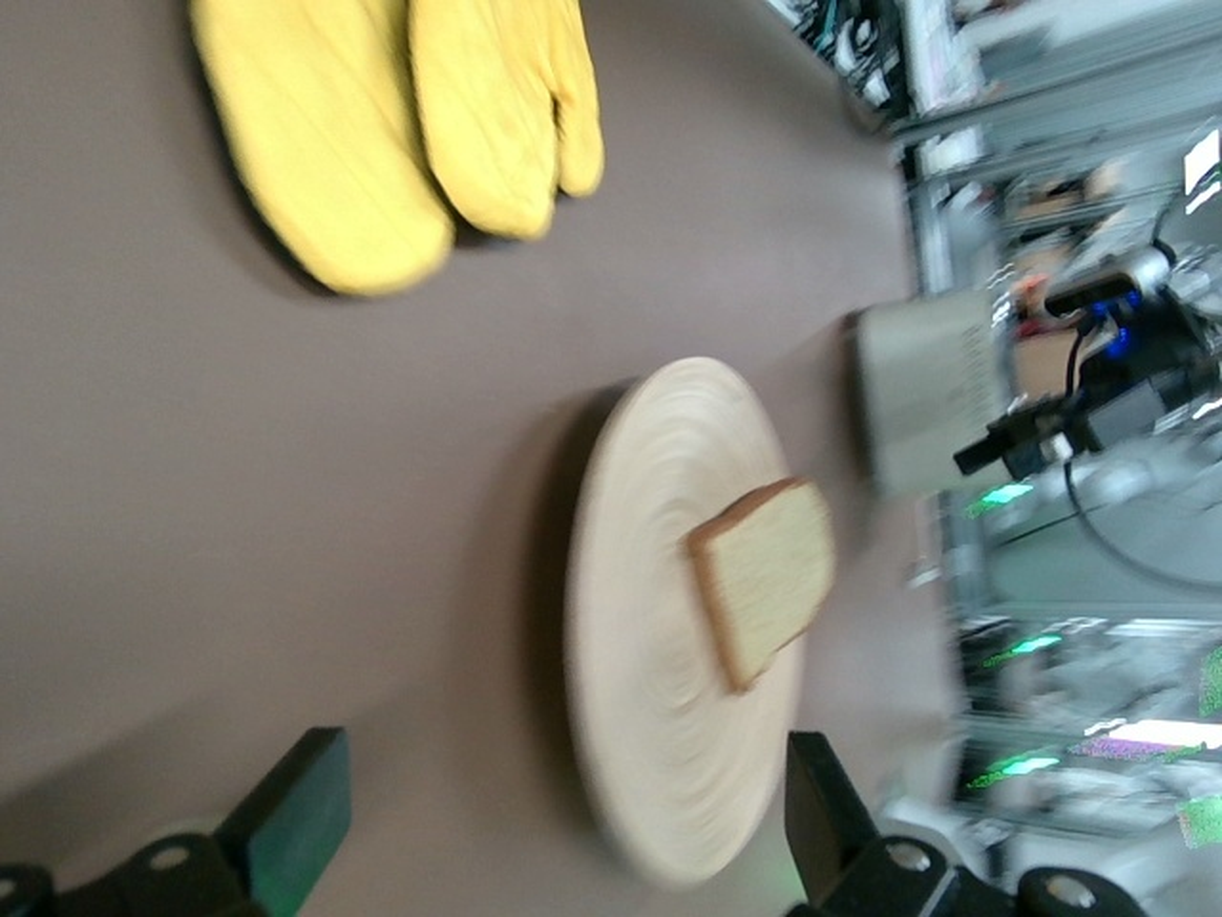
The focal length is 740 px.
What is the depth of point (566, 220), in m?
0.409
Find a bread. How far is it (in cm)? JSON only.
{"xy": [766, 554], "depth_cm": 49.0}
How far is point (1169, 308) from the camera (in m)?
0.534
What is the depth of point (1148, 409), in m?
0.539
